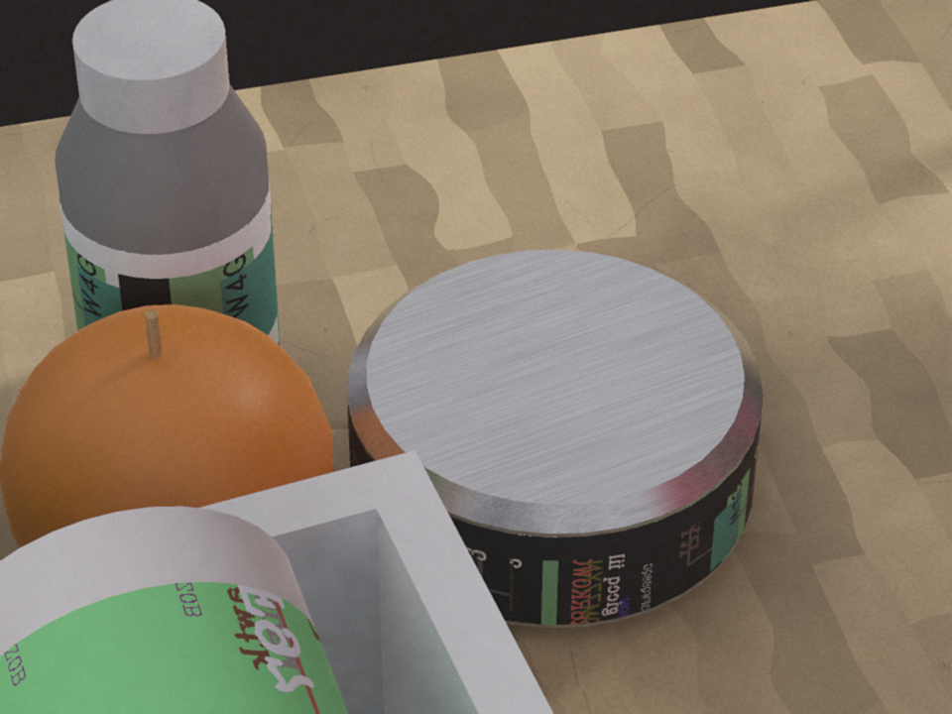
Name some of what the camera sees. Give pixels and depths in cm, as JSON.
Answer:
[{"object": "bottle", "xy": [164, 171], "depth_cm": 50.5}]

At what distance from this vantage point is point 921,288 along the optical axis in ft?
1.95

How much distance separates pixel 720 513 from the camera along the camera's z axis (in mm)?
509

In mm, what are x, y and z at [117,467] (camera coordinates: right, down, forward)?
(-67, 21, 473)

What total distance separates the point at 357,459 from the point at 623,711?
0.243ft

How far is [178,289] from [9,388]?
0.219ft

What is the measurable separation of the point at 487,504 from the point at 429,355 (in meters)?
0.04

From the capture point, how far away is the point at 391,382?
51.7 cm

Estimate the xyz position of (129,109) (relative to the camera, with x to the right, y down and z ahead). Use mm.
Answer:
(-68, -48, 498)

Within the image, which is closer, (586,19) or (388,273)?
(388,273)

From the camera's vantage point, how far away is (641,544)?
497mm

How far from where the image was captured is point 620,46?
665 mm

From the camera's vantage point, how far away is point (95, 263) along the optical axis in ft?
1.71

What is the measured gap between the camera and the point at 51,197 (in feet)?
2.03

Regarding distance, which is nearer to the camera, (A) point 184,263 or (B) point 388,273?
(A) point 184,263

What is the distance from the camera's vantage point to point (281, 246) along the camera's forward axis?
0.60 m

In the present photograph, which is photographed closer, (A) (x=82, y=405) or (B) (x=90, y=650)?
(B) (x=90, y=650)

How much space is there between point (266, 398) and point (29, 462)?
0.05m
